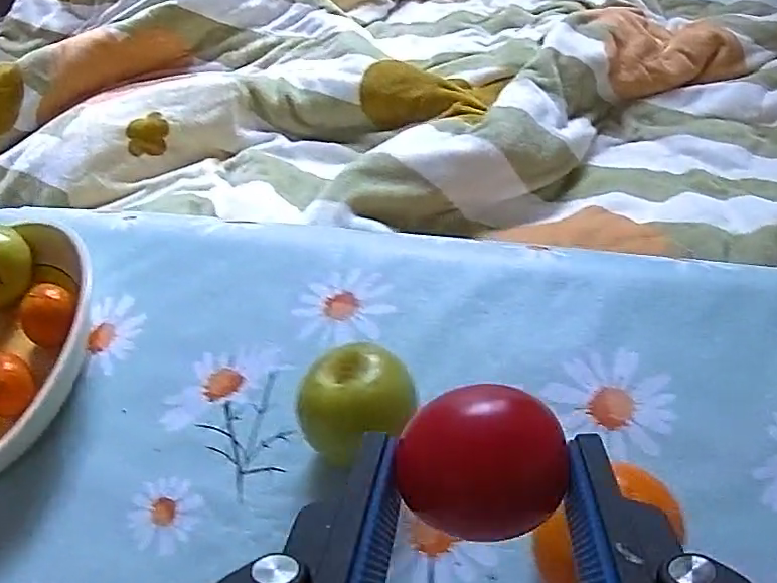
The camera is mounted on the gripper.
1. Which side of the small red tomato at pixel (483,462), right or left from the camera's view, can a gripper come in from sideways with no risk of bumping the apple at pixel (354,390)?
Right.
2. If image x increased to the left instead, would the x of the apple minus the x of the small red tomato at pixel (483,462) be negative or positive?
Positive.
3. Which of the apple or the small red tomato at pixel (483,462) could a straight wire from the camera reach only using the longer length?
The apple.
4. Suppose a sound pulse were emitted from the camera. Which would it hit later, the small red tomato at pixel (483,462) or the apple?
The apple.
